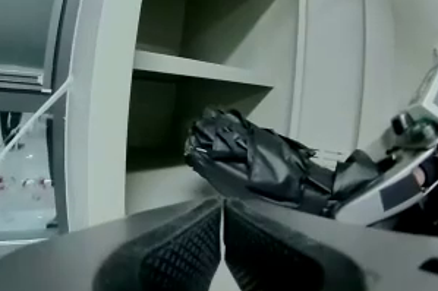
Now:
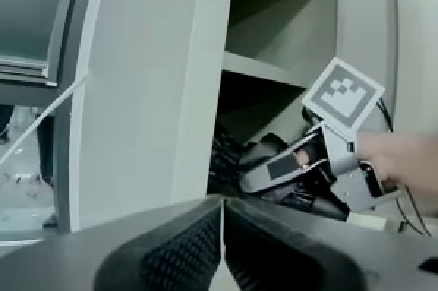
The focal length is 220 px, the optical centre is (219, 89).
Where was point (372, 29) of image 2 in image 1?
[337, 21]
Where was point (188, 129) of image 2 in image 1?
[98, 126]
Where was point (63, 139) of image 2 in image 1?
[59, 143]
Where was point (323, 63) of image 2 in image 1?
[289, 60]
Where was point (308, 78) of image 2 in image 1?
[275, 76]
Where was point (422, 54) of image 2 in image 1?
[393, 44]
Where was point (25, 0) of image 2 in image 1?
[21, 13]
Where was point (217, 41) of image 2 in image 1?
[126, 46]
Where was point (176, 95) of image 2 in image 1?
[89, 96]
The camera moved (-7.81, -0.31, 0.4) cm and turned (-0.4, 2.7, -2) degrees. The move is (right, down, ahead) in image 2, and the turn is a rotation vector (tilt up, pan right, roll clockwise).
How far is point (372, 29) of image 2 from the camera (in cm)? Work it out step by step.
Match in image 1: (337, 21)
Lens distortion: too large to triangulate
Depth ≈ 31.0 cm
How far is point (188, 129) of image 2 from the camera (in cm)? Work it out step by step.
Match in image 1: (98, 126)
Lens distortion: too large to triangulate
Depth ≈ 14.6 cm
